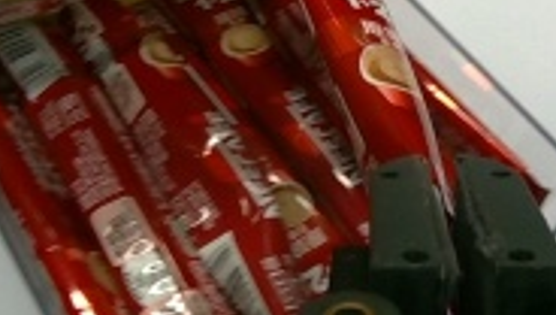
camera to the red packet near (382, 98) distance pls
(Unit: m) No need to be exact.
Depth: 0.13 m.
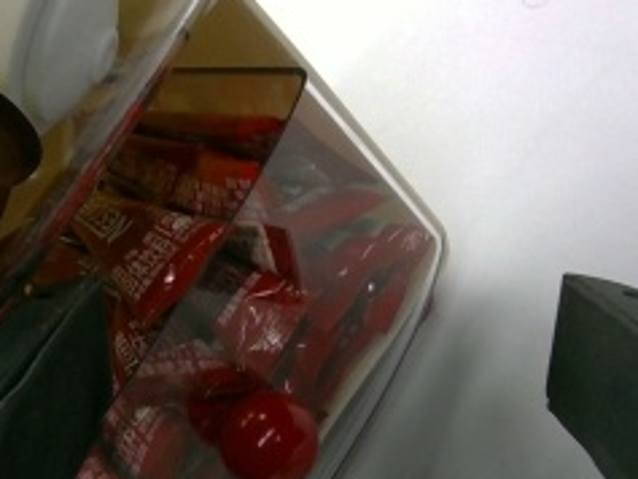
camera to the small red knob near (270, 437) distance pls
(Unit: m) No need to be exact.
Depth: 0.10 m.
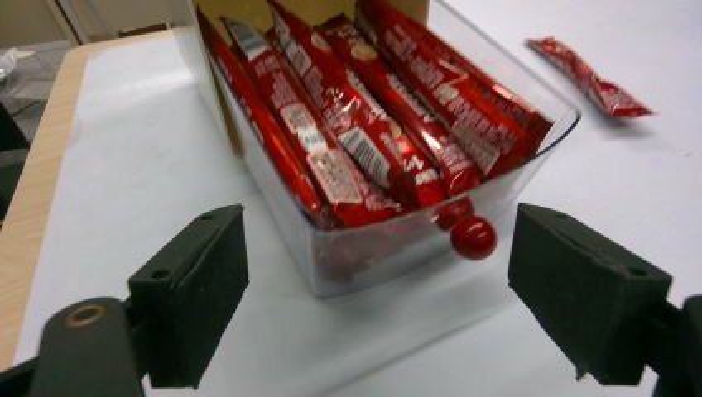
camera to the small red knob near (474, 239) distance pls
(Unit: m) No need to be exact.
Depth: 0.14 m.
